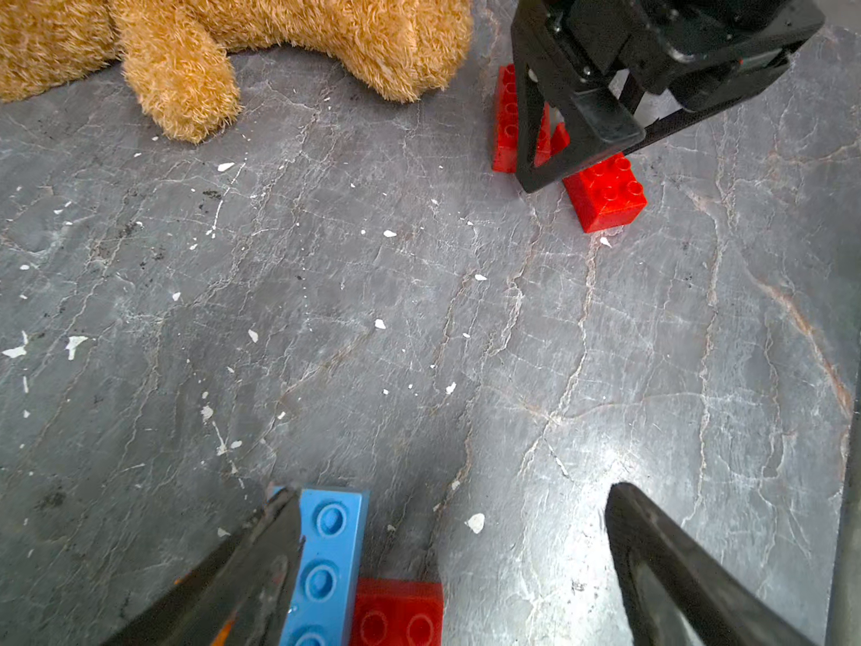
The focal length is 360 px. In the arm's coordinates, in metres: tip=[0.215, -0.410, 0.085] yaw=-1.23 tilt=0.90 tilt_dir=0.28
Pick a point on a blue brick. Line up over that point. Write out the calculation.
Blue brick: at (331, 507)
Spot straight below the gripper: (447, 501)
Gap right in the image ≈ -0.040 m
Gap up in the image ≈ 0.000 m
Image right, in the arm's axes = (cos(yaw), sin(yaw)) = (cos(-1.23), sin(-1.23)) = (0.334, -0.942)
Image up, in the arm's axes = (-sin(yaw), cos(yaw)) = (0.942, 0.334)
Move = gap right × image right + gap up × image up = -0.040 × (0.334, -0.942) + 0.000 × (0.942, 0.334) = (-0.013, 0.038) m
Goal = tip + move = (0.215, -0.410) + (-0.013, 0.038) = (0.202, -0.372) m
Length of the move = √((-0.013)² + 0.038²) = 0.040 m
Lined up before moving (within 0.02 m)? 0.040 ≥ 0.02, so no
